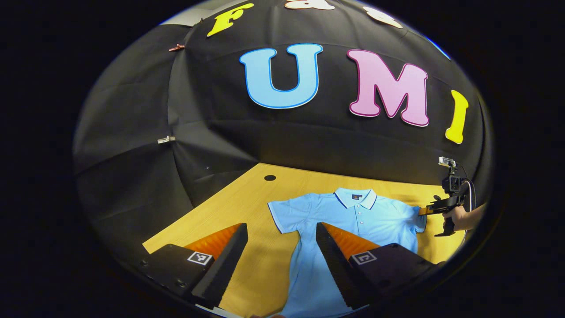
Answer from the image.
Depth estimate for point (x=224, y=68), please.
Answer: Roughly 0.464 m from the viewpoint.
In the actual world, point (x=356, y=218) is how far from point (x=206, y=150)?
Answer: Close to 0.741 m.
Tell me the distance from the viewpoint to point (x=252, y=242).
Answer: Looks like 0.295 m.
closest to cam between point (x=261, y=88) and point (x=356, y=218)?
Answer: Point (x=356, y=218) sits closer.
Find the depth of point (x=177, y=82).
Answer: It's 0.482 m away.
